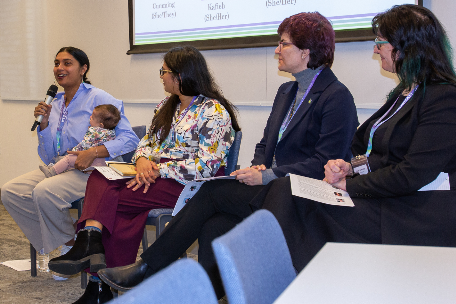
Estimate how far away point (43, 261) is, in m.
2.840
